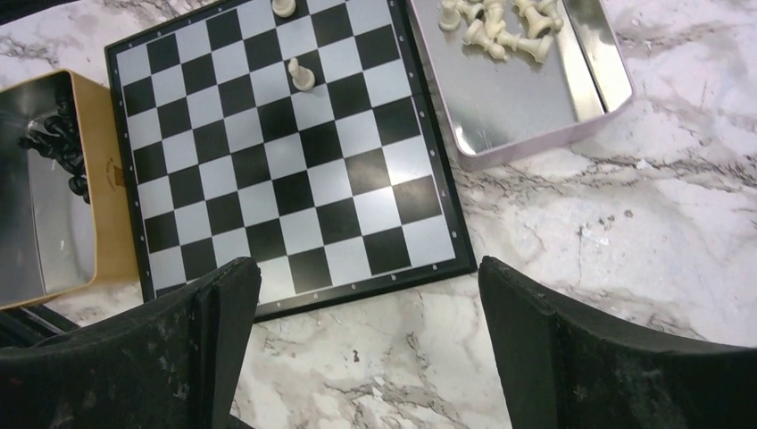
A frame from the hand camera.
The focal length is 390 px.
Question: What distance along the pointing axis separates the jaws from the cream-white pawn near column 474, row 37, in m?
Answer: Roughly 0.214 m ahead of the tips.

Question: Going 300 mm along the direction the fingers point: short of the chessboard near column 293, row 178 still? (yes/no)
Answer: no

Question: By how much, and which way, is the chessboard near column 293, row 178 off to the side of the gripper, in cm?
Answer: That's 6.5 cm left.

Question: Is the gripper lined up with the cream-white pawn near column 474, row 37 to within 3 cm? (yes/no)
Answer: no

